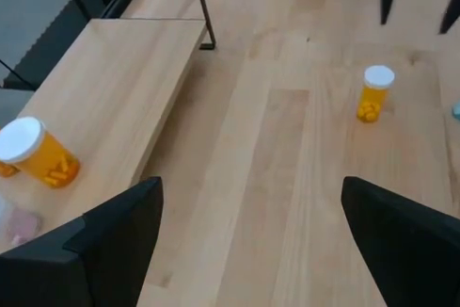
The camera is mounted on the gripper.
the white cap at 19,137 side relative to gripper (left/right):
left
the small orange bottle at 378,75 side relative to gripper (left/right):
right
wrist-cam vertical offset from the gripper's centerline to the small orange bottle at 378,75:
up by 0.6 in
the white cap at 19,137 depth along approach from fingertips:
5.8 in
